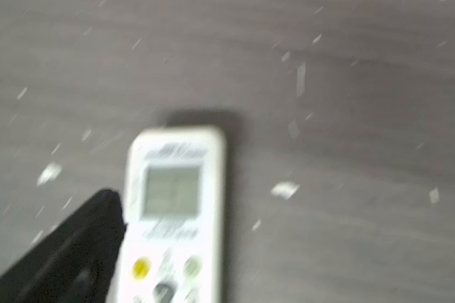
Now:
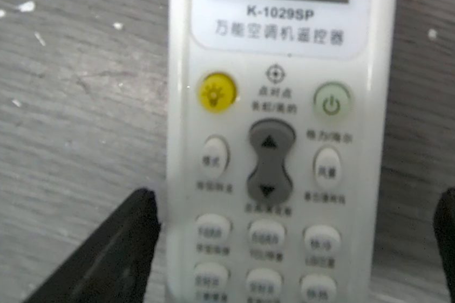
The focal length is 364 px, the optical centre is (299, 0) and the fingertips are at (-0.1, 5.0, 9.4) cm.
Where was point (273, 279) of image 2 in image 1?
out of view
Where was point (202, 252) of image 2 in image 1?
out of view
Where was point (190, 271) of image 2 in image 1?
out of view
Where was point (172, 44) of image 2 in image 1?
[123, 245]
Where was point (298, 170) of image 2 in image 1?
out of view
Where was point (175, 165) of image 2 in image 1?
out of view
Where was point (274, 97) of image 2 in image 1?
[166, 268]
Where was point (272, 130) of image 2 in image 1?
[165, 286]
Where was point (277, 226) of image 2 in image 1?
out of view
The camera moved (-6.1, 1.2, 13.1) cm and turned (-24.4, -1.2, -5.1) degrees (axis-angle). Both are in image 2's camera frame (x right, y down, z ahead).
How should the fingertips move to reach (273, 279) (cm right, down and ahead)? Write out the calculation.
Match in image 1: out of view, so can't triangulate
Depth by eye ≈ 8.3 cm
Right of the camera ≈ -0.6 cm
Down from the camera ≈ 6.0 cm
From the fingertips = (right, down, depth) − fingertips = (-0.6, 6.0, 8.3) − (-0.1, 5.0, 9.4) = (-0.5, 1.0, -1.1) cm
Would closing now pinch that exact spot? yes
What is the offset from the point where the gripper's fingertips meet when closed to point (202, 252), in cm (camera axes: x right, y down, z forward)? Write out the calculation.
Match in image 1: out of view, so can't triangulate
Depth by eye ≈ 8.4 cm
Right of the camera ≈ -2.2 cm
Down from the camera ≈ 5.5 cm
From the fingertips = (right, down, depth) − fingertips = (-2.2, 5.5, 8.4) − (-0.1, 5.0, 9.4) = (-2.1, 0.5, -1.0) cm
Would closing now pinch that exact spot? maybe
